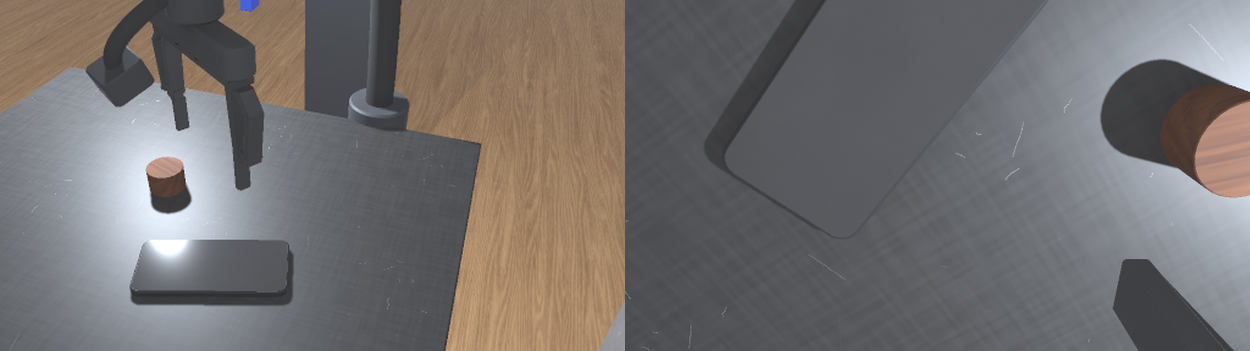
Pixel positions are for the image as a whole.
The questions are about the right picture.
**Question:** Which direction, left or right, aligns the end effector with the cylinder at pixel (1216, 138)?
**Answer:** right

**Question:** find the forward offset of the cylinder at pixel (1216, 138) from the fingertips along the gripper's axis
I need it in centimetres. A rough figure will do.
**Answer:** 11

